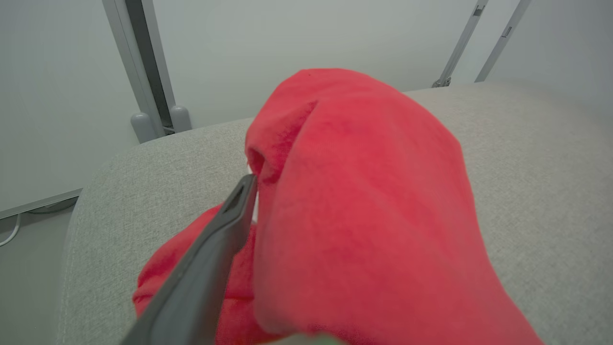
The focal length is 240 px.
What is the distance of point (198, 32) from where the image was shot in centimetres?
46.8

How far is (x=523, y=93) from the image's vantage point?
52.9 centimetres

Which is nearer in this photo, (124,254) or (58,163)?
(124,254)

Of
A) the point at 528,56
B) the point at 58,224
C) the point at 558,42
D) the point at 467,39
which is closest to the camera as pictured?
the point at 58,224

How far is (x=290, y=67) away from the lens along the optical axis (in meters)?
0.62

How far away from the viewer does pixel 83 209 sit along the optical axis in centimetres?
21.9

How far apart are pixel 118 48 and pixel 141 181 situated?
35.3 cm

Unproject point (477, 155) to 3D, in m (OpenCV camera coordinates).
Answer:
(0.221, -0.020, 0.291)

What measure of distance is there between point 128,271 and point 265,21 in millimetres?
536

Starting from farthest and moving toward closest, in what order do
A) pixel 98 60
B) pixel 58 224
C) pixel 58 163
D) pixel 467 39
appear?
pixel 467 39 → pixel 58 224 → pixel 58 163 → pixel 98 60

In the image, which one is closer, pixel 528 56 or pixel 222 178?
pixel 222 178

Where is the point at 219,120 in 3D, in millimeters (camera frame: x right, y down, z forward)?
(-228, -133, 626)

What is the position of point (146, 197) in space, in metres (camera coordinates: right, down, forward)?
(-0.145, 0.025, 0.213)

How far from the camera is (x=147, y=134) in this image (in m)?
0.54

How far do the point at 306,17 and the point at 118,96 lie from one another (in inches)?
17.68

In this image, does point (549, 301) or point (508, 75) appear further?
point (508, 75)

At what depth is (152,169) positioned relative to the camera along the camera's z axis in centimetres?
24.1

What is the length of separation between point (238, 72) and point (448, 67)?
879 millimetres

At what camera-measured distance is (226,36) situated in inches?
19.65

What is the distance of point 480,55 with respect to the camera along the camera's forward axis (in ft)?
2.88

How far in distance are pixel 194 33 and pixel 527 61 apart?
101.4cm

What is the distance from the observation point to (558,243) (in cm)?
20.2

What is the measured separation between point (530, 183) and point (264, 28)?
55.5 cm
